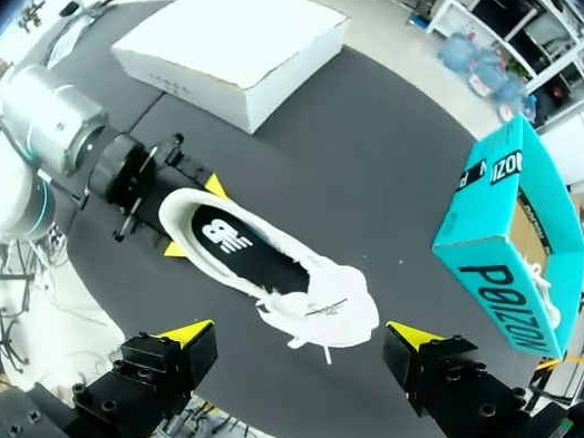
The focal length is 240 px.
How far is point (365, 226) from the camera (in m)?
0.336
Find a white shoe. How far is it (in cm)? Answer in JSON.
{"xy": [285, 281], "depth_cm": 27.9}
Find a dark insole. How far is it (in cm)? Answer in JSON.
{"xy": [222, 233], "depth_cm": 27.3}
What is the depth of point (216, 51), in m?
0.234
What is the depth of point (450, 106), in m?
1.340
